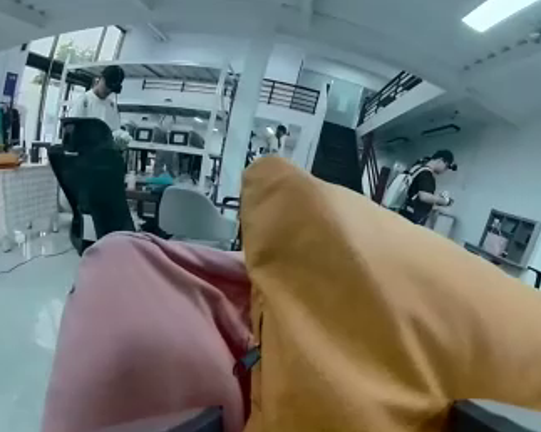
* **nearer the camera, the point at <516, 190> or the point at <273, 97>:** point at <516, 190>
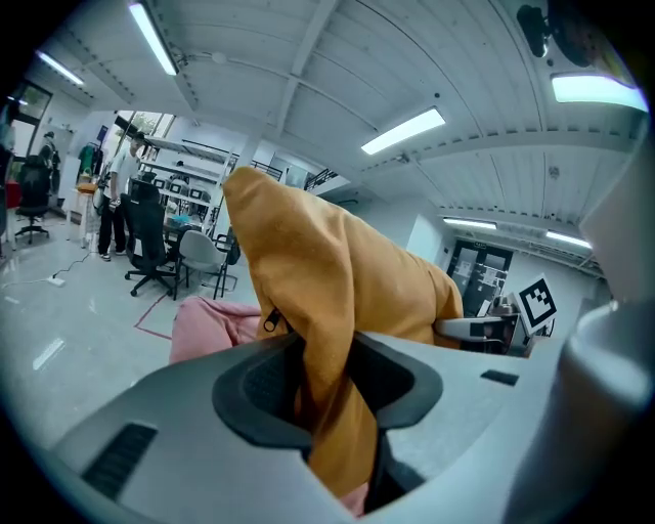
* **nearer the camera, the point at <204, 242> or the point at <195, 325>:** point at <195, 325>
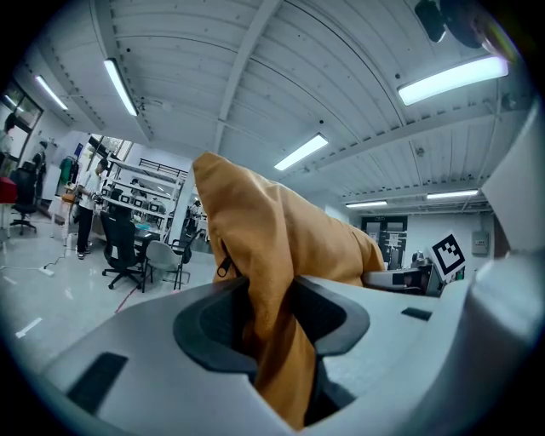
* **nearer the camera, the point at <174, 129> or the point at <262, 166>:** point at <174, 129>
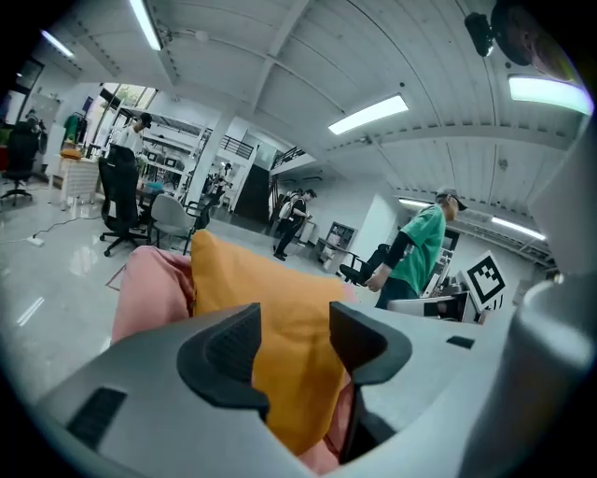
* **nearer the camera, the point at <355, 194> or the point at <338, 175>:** point at <355, 194>
